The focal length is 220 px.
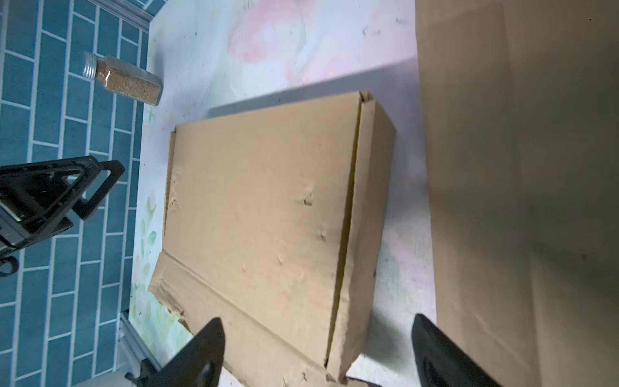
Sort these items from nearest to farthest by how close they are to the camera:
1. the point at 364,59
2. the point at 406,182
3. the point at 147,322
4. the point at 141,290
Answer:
the point at 406,182 < the point at 364,59 < the point at 147,322 < the point at 141,290

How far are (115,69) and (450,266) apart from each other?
0.607 metres

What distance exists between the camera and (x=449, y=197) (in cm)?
14.5

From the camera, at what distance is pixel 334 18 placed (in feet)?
0.686

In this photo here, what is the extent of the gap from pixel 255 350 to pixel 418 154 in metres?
0.185

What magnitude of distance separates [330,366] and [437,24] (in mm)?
227

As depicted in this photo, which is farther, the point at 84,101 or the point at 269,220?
the point at 84,101

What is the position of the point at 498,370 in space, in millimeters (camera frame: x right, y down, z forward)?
(106, 91, 126)

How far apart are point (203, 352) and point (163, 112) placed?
0.536 metres

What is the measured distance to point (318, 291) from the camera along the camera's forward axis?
0.141 metres

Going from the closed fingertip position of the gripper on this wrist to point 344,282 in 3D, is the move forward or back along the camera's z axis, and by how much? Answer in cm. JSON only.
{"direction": "forward", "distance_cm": 3.8}

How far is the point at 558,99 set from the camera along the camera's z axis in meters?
0.117

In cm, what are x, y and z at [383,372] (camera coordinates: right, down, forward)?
(5.2, 12.1, 16.6)

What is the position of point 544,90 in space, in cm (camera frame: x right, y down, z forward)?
(12.6, -5.8, 12.0)

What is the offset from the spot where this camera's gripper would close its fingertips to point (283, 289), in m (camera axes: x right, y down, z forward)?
(-0.021, 0.009, 0.064)

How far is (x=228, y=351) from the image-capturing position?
18.6cm

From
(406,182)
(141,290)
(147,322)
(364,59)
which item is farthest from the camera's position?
(141,290)

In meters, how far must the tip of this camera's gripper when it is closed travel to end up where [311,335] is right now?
0.057

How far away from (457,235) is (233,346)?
0.627 feet

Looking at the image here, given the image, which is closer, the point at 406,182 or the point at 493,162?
the point at 493,162

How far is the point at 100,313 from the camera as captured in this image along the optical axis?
55.9cm

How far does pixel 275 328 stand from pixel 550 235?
0.176m

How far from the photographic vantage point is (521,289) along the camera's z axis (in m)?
0.122

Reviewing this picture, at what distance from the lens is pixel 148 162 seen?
0.516m

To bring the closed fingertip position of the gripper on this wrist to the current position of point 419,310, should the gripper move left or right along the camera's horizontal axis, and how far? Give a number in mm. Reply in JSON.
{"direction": "right", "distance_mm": 74}

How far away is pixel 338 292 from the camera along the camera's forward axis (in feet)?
0.446
